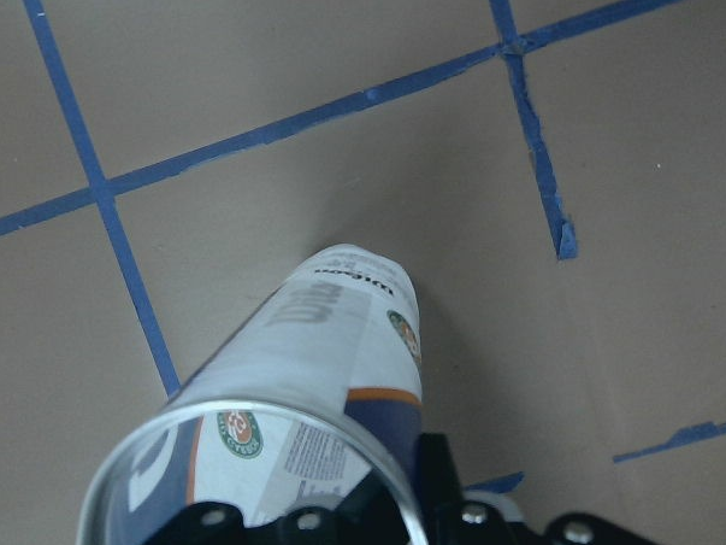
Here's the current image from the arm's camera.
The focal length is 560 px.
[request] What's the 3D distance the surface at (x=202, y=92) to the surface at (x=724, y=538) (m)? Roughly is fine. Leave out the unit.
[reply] 0.40
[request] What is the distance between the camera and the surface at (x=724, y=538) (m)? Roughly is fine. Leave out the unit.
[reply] 0.33
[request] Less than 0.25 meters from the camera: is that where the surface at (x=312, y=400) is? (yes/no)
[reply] Yes
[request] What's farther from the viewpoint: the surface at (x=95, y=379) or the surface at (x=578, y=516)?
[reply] surface at (x=95, y=379)
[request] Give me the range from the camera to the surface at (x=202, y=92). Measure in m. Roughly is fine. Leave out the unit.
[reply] 0.31
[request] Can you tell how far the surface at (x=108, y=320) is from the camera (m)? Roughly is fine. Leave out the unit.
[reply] 0.34
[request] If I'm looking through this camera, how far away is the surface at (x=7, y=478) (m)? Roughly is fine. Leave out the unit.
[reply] 0.36
